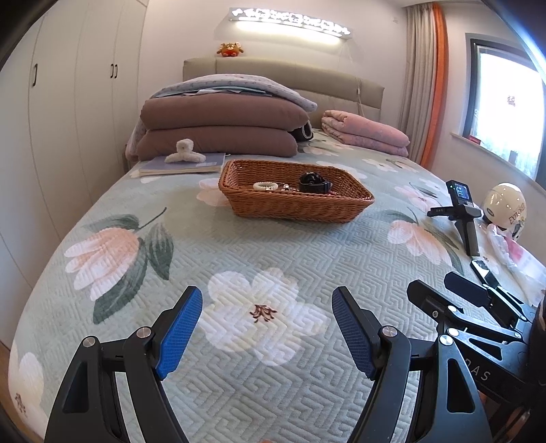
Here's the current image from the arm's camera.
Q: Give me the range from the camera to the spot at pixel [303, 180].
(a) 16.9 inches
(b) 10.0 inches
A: a
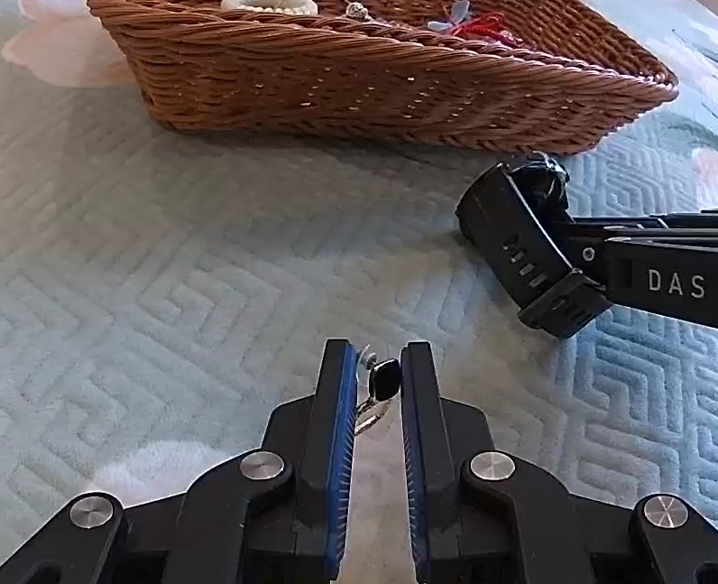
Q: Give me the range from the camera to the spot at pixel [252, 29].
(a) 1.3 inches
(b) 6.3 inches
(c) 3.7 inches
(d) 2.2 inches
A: b
